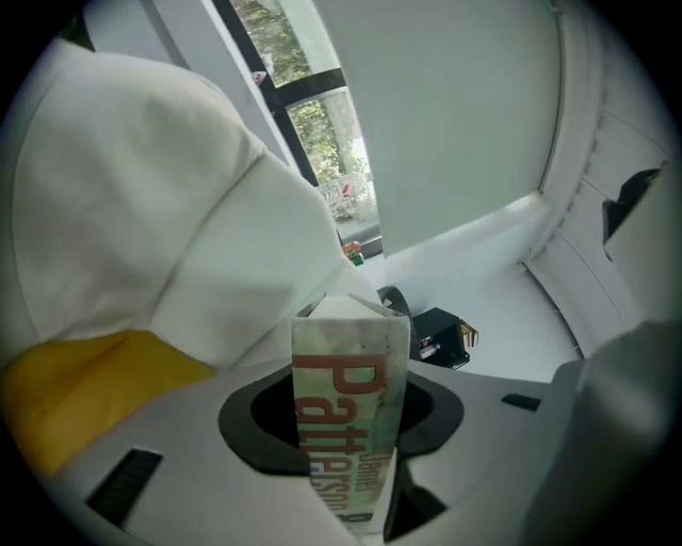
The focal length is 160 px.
Judging from the image, how far is pixel (x=285, y=221) from pixel (x=395, y=220), in millimetres?
739 mm.
What is the depth value of pixel (x=395, y=220), in millimetres?
819 mm.
I want to know how far pixel (x=417, y=163) is from pixel (x=348, y=360). I need it in millimetres.
849 mm.
